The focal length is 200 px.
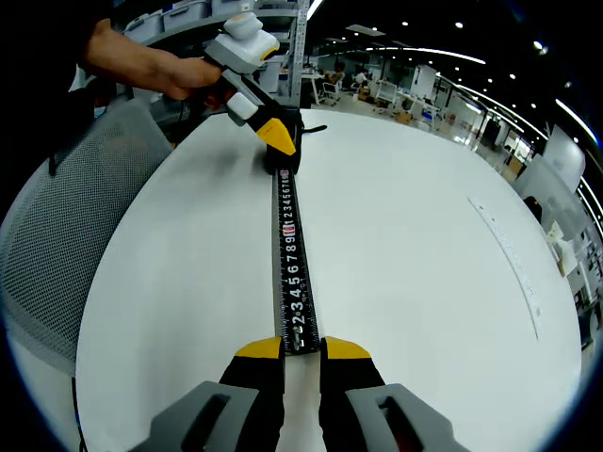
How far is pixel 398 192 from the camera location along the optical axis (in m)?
0.258

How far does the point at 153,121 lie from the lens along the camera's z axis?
10.18 inches

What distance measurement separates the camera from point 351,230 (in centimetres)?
20.1

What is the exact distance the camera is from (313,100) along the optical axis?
336.7 cm

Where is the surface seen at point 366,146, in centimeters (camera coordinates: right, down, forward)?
(12.4, -19.0, 35.7)

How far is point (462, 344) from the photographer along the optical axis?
0.407 feet

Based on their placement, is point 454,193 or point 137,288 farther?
point 454,193

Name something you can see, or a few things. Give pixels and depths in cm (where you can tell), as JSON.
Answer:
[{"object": "power strip", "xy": [509, 254]}, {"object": "blade", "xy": [289, 254], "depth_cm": 16.1}]

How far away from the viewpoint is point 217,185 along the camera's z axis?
233mm

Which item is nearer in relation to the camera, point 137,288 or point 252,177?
point 137,288

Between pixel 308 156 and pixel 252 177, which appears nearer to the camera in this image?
pixel 252 177

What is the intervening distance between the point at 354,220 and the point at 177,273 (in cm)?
18.4

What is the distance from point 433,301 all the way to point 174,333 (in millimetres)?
224

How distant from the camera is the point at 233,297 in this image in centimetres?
14.4

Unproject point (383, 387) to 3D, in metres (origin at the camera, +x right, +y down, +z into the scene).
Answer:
(0.029, 0.053, 0.053)

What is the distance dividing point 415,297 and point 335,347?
107 mm

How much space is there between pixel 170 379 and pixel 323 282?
0.146m

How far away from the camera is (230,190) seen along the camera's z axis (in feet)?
0.747
